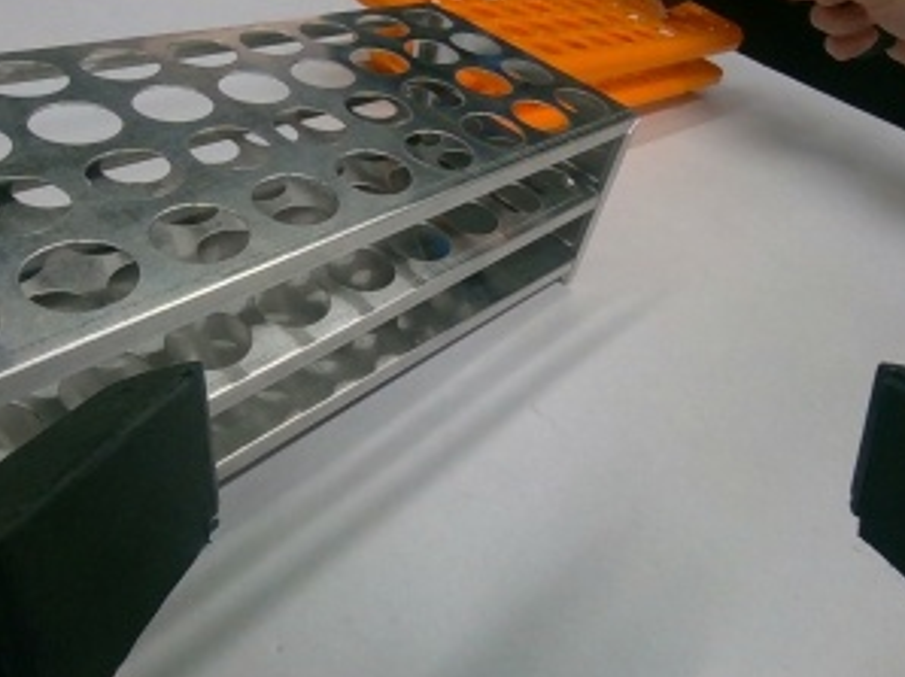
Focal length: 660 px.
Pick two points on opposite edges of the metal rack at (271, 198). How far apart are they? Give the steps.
Actual size ≈ 12.4 cm
Opposite edges: (196, 33), (246, 464)
Apparent size = √((246 − 196)² + (464 − 33)²) = 434 px
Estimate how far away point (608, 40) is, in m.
0.358
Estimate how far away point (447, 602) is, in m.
0.165
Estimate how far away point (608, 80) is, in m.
0.365
